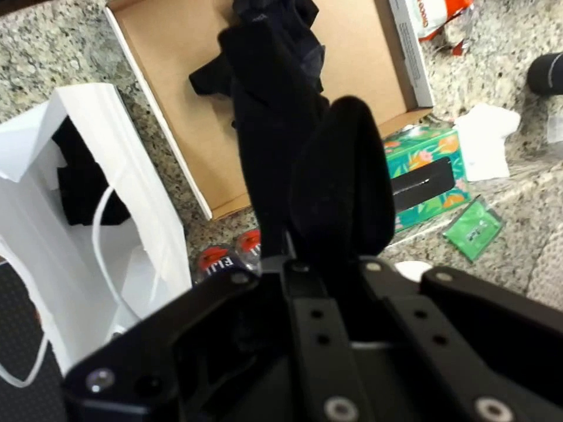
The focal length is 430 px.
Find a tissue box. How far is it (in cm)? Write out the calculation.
Location: (424, 154)
Edges: (415, 126), (433, 216)
Apparent size = √((433 - 415)² + (216 - 126)²) = 92 px
Real size ≈ 15.0 cm
Depth = focal length · real size / apparent size = 430 · 15.0 / 92 = 70.1 cm
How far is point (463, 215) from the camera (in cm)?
64.6
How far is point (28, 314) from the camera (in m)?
1.502
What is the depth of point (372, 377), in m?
0.088
